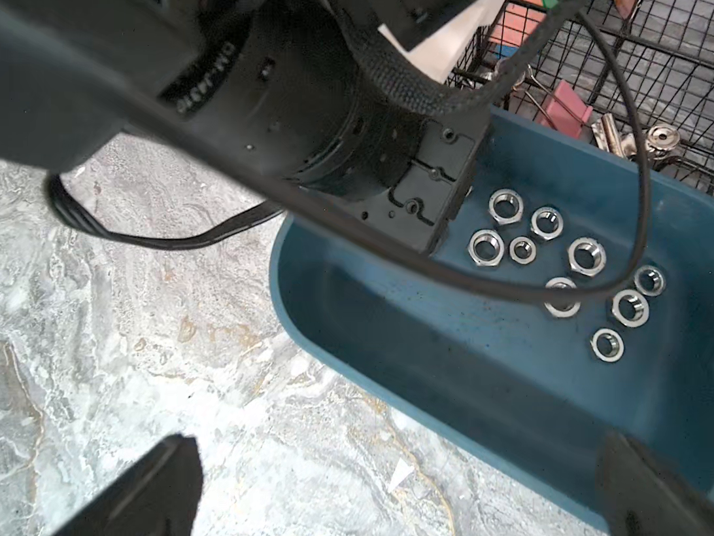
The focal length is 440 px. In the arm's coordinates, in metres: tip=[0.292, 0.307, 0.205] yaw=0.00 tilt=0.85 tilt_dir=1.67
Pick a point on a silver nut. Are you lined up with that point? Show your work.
Silver nut: pixel (486, 246)
Where the gripper would land if lowered straight down: (434, 424)
Error right in the image: about 0.034 m
Error up in the image: about 0.102 m
Image right, in the arm's axes = (cos(yaw), sin(yaw)) = (cos(0.00), sin(0.00)) = (1.000, 0.000)
Image up, in the arm's axes = (-sin(yaw), cos(yaw)) = (0.000, 1.000)
Move = error right * image right + error up * image up = 0.034 * (1.000, 0.000) + 0.102 * (0.000, 1.000) = (0.034, 0.102) m
Goal = tip + move = (0.292, 0.307) + (0.034, 0.102) = (0.326, 0.409) m
Length of the move = sqrt(0.034^2 + 0.102^2) = 0.108 m
Lined up (within 0.02 m)? 0.108 >= 0.02, so no
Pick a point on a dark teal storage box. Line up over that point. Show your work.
Dark teal storage box: pixel (495, 371)
Where the gripper would land if lowered straight down: (434, 424)
Error right in the image: about 0.036 m
Error up in the image: about 0.026 m
Image right, in the arm's axes = (cos(yaw), sin(yaw)) = (cos(0.00), sin(0.00)) = (1.000, 0.000)
Image up, in the arm's axes = (-sin(yaw), cos(yaw)) = (0.000, 1.000)
Move = error right * image right + error up * image up = 0.036 * (1.000, 0.000) + 0.026 * (0.000, 1.000) = (0.036, 0.026) m
Goal = tip + move = (0.292, 0.307) + (0.036, 0.026) = (0.328, 0.333) m
Length of the move = sqrt(0.036^2 + 0.026^2) = 0.044 m
Lined up already (within 0.02 m)? 0.044 >= 0.02, so no
